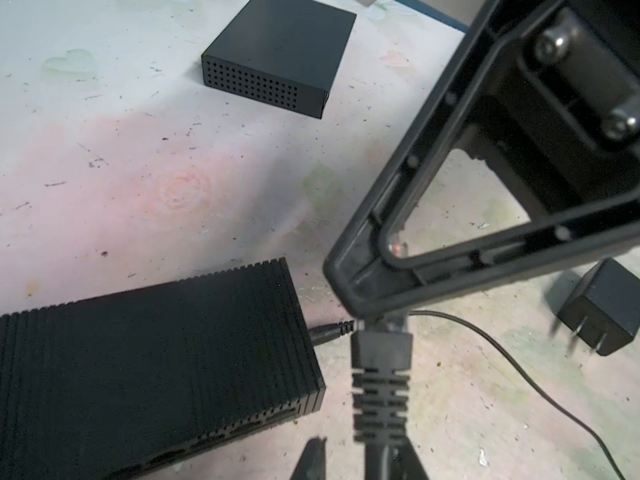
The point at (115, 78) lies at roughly 30.2 cm from the camera.
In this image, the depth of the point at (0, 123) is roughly 25.6 cm.
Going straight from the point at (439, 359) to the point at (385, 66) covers 30.0 cm.
